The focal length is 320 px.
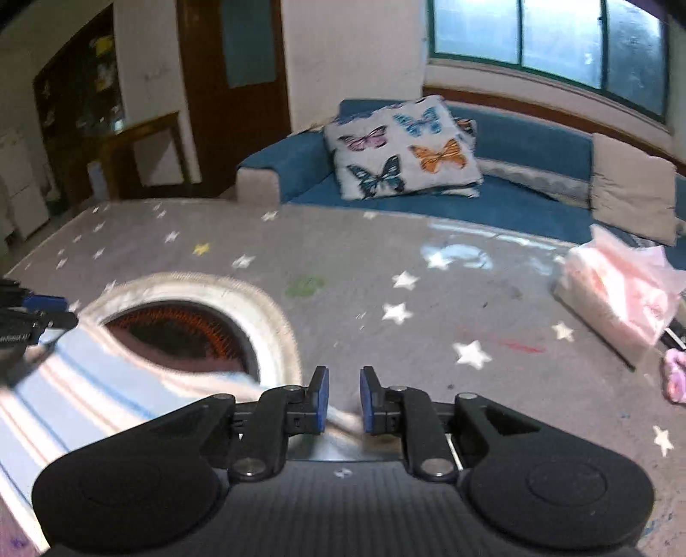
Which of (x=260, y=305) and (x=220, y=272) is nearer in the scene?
(x=260, y=305)

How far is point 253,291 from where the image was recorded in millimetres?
289

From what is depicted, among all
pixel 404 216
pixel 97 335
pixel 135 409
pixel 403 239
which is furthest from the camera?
pixel 404 216

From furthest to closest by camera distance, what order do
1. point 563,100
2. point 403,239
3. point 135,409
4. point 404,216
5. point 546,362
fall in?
point 563,100 → point 404,216 → point 403,239 → point 546,362 → point 135,409

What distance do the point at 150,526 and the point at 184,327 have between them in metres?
0.248

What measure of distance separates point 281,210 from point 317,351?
0.847 feet

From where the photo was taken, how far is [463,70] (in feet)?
3.984

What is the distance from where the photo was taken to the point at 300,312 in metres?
0.269

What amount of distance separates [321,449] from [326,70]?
5.828 ft

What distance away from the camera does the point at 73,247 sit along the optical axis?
1.341ft

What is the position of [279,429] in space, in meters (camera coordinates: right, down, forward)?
(-0.016, 0.033, 0.073)

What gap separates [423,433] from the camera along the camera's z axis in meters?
0.070

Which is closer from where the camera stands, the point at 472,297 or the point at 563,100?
the point at 472,297

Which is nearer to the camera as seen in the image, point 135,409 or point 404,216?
point 135,409

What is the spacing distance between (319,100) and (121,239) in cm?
149.2

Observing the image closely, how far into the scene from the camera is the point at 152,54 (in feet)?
4.946

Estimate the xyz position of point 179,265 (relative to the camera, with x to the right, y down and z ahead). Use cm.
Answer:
(-19.2, -3.7, 33.8)

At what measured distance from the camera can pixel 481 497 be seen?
4.4 cm

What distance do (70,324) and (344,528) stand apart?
0.370 m

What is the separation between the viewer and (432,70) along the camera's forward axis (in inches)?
49.70

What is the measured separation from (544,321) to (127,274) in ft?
1.513

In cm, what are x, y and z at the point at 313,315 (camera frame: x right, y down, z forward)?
(-2.4, 1.6, 26.7)

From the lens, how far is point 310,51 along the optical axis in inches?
52.31
